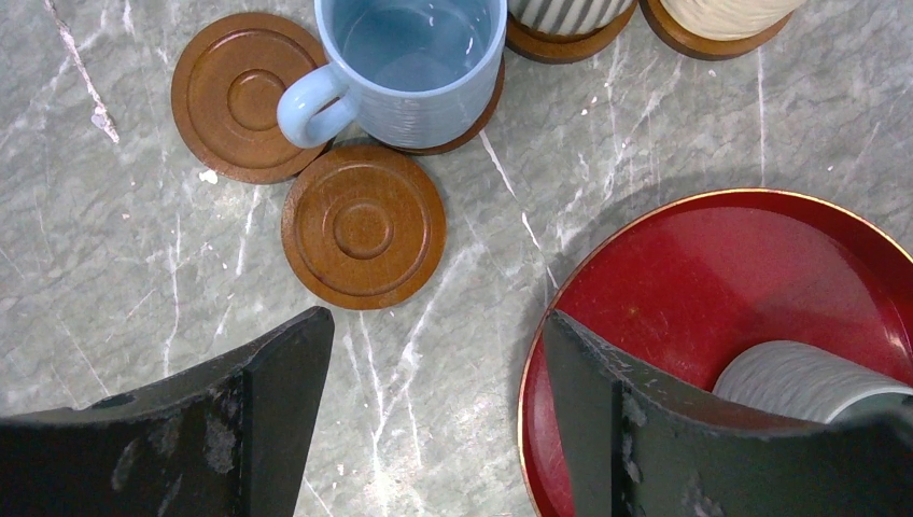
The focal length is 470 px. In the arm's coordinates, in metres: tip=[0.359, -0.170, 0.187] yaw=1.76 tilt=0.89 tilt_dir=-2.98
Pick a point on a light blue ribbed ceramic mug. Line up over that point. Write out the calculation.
Light blue ribbed ceramic mug: pixel (413, 49)
Where the gripper would land: (438, 287)
Offset right in the picture ~ -0.018 m
Offset up in the picture ~ 0.157 m
Picture right, in the arm's axes = (cos(yaw), sin(yaw)) = (cos(1.76), sin(1.76)) = (-0.188, 0.982)
Picture up, in the arm's axes = (-sin(yaw), cos(yaw)) = (-0.982, -0.188)
Move = offset right * picture right + offset up * picture up = -0.018 * (-0.188, 0.982) + 0.157 * (-0.982, -0.188) = (-0.151, -0.047) m
Goal = tip + move = (0.359, -0.170) + (-0.151, -0.047) = (0.208, -0.217) m
Distance to move = sqrt((-0.151)**2 + (-0.047)**2) = 0.158 m
Lined up to begin with (within 0.02 m)? 0.158 >= 0.02, so no
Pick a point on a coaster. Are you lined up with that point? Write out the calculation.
Coaster: pixel (363, 212)
Where the gripper would land: (438, 287)
Offset right in the picture ~ -0.051 m
Offset up in the picture ~ 0.049 m
Picture right, in the arm's axes = (cos(yaw), sin(yaw)) = (cos(1.76), sin(1.76)) = (-0.188, 0.982)
Picture up, in the arm's axes = (-sin(yaw), cos(yaw)) = (-0.982, -0.188)
Move = offset right * picture right + offset up * picture up = -0.051 * (-0.188, 0.982) + 0.049 * (-0.982, -0.188) = (-0.039, -0.059) m
Goal = tip + move = (0.359, -0.170) + (-0.039, -0.059) = (0.320, -0.229) m
Distance to move = sqrt((-0.039)**2 + (-0.059)**2) = 0.071 m
Lined up (within 0.02 m)? 0.071 >= 0.02, so no
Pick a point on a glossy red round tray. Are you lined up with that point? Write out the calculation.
Glossy red round tray: pixel (743, 268)
Where the gripper would land: (438, 287)
Offset right in the picture ~ 0.214 m
Offset up in the picture ~ 0.015 m
Picture right, in the arm's axes = (cos(yaw), sin(yaw)) = (cos(1.76), sin(1.76)) = (-0.188, 0.982)
Picture up, in the arm's axes = (-sin(yaw), cos(yaw)) = (-0.982, -0.188)
Move = offset right * picture right + offset up * picture up = 0.214 * (-0.188, 0.982) + 0.015 * (-0.982, -0.188) = (-0.055, 0.207) m
Goal = tip + move = (0.359, -0.170) + (-0.055, 0.207) = (0.304, 0.037) m
Distance to move = sqrt((-0.055)**2 + 0.207**2) = 0.214 m
Lined up (within 0.02 m)? 0.214 >= 0.02, so no
